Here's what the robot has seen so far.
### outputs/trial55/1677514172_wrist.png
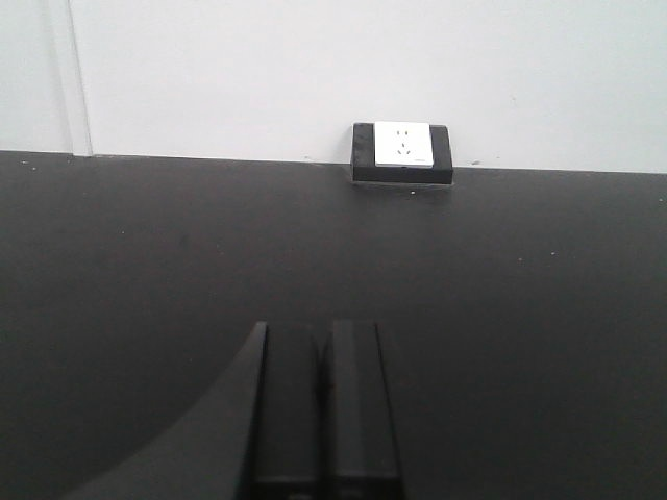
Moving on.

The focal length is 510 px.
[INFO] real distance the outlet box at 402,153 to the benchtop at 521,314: 14.3 inches
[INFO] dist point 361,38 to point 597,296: 18.9 inches
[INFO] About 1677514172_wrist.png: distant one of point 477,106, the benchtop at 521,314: point 477,106
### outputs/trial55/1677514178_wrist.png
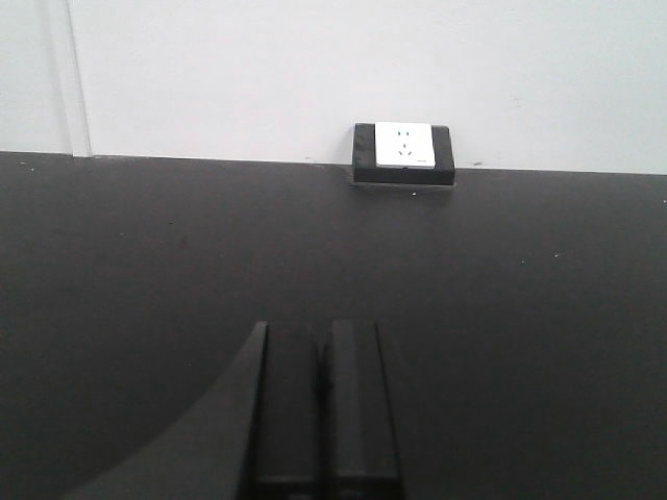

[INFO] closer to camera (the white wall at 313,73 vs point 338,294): point 338,294
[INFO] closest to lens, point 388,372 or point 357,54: point 388,372
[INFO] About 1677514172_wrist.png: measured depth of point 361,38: 29.7 inches
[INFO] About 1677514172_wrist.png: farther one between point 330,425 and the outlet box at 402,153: the outlet box at 402,153
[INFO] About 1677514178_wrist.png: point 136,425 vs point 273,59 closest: point 136,425
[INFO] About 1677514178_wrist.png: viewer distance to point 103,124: 31.9 inches
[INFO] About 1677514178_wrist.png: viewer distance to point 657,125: 31.4 inches
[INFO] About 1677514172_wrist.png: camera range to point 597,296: 19.0 inches
